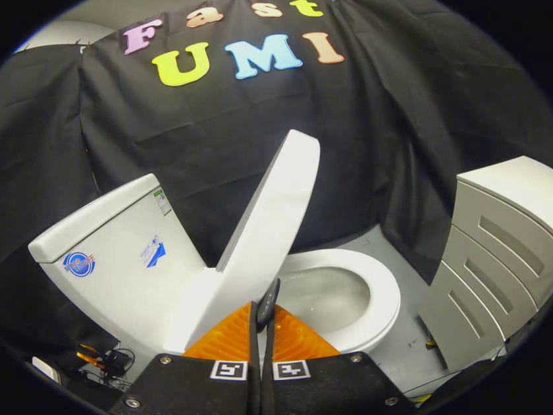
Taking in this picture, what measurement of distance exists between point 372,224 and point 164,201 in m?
1.138

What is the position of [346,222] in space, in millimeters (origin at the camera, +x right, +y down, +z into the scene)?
(389, 91, 1148)

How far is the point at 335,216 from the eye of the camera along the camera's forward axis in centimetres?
111.6

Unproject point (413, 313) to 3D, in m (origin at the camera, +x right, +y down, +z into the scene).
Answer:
(0.497, 0.421, 0.562)

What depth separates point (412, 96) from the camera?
0.717m

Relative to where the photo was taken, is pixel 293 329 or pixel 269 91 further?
pixel 269 91

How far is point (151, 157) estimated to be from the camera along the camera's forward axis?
2.817 feet

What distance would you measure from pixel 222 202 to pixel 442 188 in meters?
1.043

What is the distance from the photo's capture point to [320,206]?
3.532 ft

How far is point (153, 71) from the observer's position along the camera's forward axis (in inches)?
30.11

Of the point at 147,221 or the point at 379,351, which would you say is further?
the point at 379,351

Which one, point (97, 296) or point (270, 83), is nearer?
point (97, 296)

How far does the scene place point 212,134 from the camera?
2.954 ft

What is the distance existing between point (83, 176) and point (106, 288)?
33.57 inches

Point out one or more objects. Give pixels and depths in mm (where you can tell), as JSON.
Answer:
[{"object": "black cloth wall", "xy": [206, 133], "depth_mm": 895}, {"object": "open bowl", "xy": [325, 294]}, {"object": "toilet tank", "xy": [120, 258], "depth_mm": 246}, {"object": "seat", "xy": [384, 298]}, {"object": "pale louvred cabinet", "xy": [502, 258]}, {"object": "blue-and-white sticker", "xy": [155, 251], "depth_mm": 335}]

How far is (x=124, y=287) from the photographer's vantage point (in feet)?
0.754

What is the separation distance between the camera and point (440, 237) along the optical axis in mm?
808

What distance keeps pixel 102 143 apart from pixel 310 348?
3.776 ft
